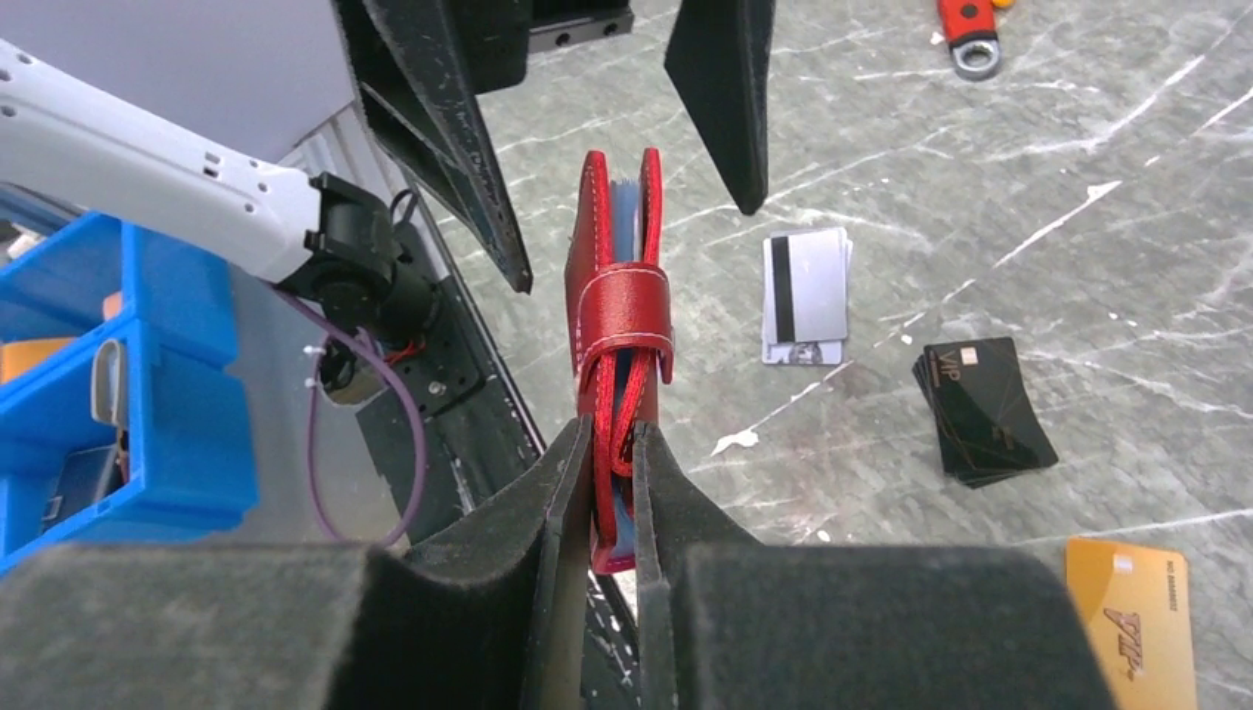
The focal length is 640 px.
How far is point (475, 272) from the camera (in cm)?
56.8
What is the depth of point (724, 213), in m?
0.511
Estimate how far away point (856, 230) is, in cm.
47.2
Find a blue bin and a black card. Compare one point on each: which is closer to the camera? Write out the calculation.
Blue bin: at (185, 499), depth ≈ 48.2 cm
Black card: at (993, 443), depth ≈ 39.0 cm
Compare the depths: 39.0 < 48.2
Closer to the camera: black card
